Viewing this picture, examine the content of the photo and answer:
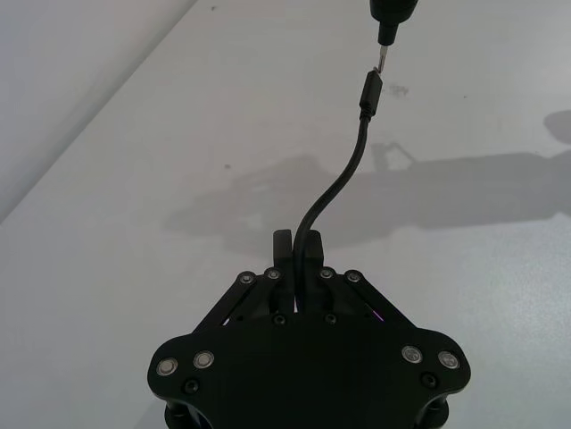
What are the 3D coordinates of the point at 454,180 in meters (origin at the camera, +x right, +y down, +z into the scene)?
(0.138, -0.028, 0.283)

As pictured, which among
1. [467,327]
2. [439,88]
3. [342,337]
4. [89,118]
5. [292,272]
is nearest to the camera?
[342,337]

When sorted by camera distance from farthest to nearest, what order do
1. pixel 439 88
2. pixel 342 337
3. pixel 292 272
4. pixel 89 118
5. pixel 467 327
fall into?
pixel 89 118 > pixel 439 88 > pixel 467 327 > pixel 292 272 > pixel 342 337

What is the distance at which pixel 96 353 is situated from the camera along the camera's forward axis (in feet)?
0.875

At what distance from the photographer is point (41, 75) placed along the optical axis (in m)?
0.372

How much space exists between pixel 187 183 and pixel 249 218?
0.073m

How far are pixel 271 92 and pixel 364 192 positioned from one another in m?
0.152

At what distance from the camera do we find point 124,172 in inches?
13.47

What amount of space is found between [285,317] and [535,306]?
0.204 m

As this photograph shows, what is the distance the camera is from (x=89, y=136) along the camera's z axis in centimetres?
37.8

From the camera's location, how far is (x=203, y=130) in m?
0.352

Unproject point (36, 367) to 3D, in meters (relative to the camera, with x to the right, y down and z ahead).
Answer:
(-0.193, 0.117, 0.269)

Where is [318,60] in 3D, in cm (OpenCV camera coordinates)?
(3.6, -16.7, 37.6)

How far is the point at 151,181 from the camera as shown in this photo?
33.1 cm

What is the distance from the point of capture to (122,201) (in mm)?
325

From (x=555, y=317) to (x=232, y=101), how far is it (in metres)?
0.327

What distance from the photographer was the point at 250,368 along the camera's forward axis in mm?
100

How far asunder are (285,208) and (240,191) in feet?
0.149

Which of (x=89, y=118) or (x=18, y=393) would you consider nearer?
(x=18, y=393)

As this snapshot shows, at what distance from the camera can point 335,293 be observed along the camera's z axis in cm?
14.0

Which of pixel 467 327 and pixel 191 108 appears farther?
pixel 191 108

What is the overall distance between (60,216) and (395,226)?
0.993 ft
